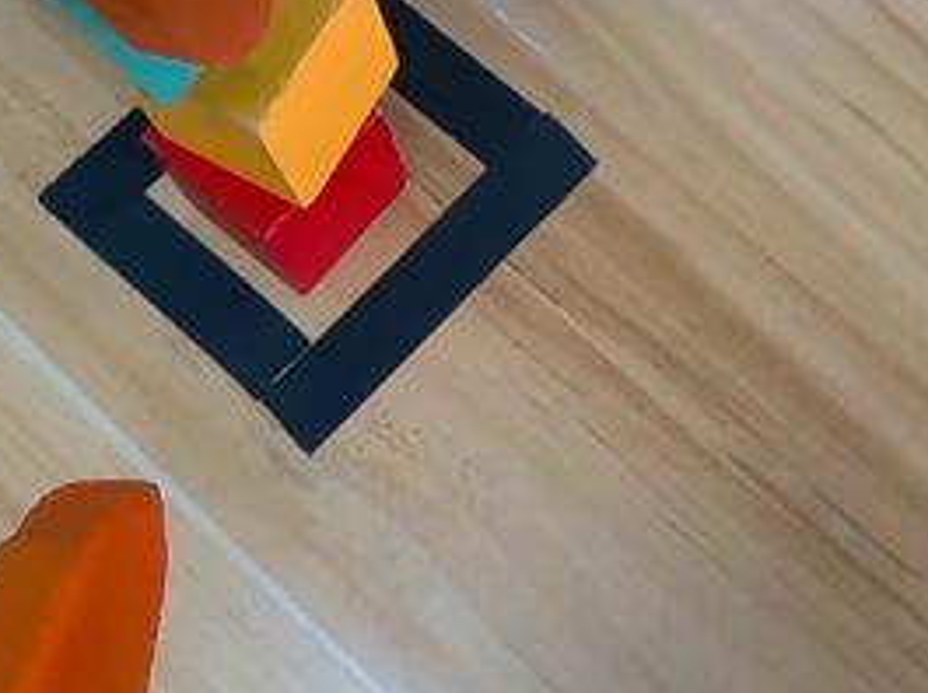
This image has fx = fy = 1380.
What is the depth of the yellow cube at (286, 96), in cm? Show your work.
Real size ~ 4.6 cm
Opposite edges: (222, 166), (375, 3)
Apparent size = sqrt((375 - 222)**2 + (166 - 3)**2) = 224 px
Distance = focal length * real size / apparent size = 1380 * 4.6 / 224 = 28.3 cm
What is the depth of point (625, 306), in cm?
33.5
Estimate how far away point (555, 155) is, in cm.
34.5
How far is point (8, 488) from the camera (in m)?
0.34
